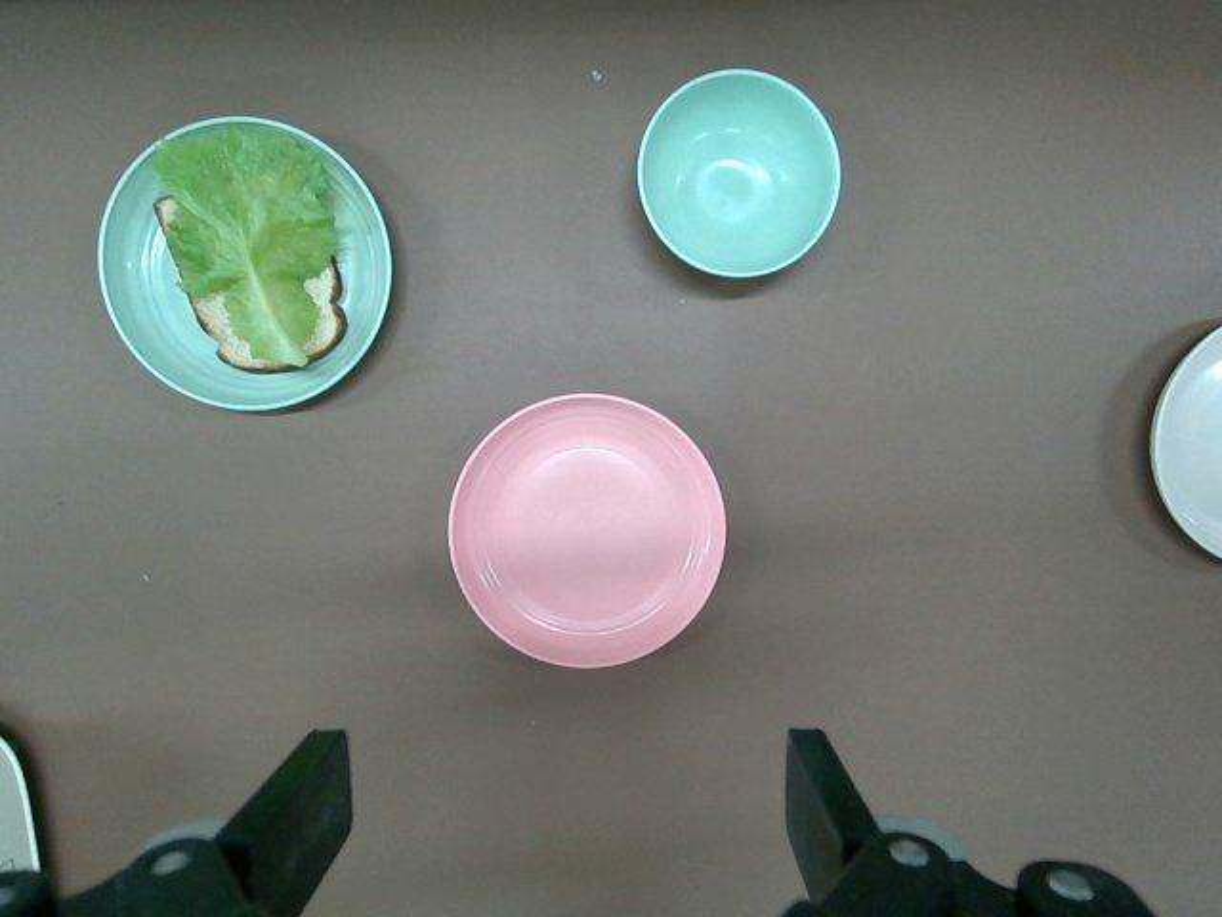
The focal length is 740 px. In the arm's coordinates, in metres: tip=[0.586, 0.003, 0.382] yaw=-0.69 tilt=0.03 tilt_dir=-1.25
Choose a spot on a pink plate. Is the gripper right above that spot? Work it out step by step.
Pink plate: pixel (587, 528)
Where the gripper would land: (590, 497)
Error right in the picture ≈ -0.004 m
Error up in the picture ≈ -0.022 m
Picture right, in the arm's axes = (cos(yaw), sin(yaw)) = (cos(-0.69), sin(-0.69)) = (0.771, -0.637)
Picture up, in the arm's axes = (-sin(yaw), cos(yaw)) = (0.637, 0.771)
Move = error right * picture right + error up * picture up = -0.004 * (0.771, -0.637) + (-0.022) * (0.637, 0.771) = (-0.017, -0.014) m
New position = tip + move = (0.586, 0.003) + (-0.017, -0.014) = (0.569, -0.011) m
Distance to move = sqrt((-0.017)^2 + (-0.014)^2) = 0.022 m
Lined up (within 0.02 m)? 0.022 >= 0.02, so no
